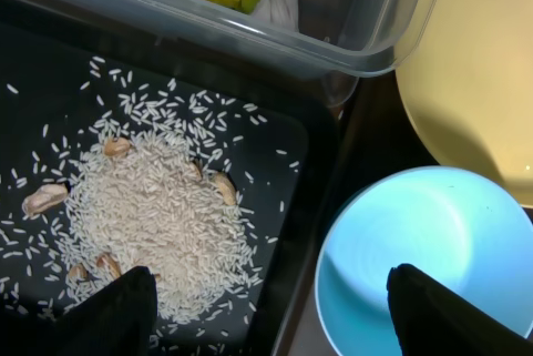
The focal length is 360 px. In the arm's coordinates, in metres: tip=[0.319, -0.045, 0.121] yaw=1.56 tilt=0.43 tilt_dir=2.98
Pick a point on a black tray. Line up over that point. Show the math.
Black tray: pixel (309, 121)
Where the gripper would land: (253, 204)
Error right in the picture: about 0.033 m
Error up in the picture: about 0.051 m
Picture right, in the arm's axes = (cos(yaw), sin(yaw)) = (cos(1.56), sin(1.56)) = (0.011, 1.000)
Picture up, in the arm's axes = (-sin(yaw), cos(yaw)) = (-1.000, 0.011)
Move = error right * picture right + error up * picture up = 0.033 * (0.011, 1.000) + 0.051 * (-1.000, 0.011) = (-0.051, 0.034) m
Goal = tip + move = (0.319, -0.045) + (-0.051, 0.034) = (0.268, -0.011) m
Distance to move = sqrt((-0.051)^2 + 0.034^2) = 0.061 m
Lined up before moving (within 0.02 m)? 0.061 >= 0.02, so no
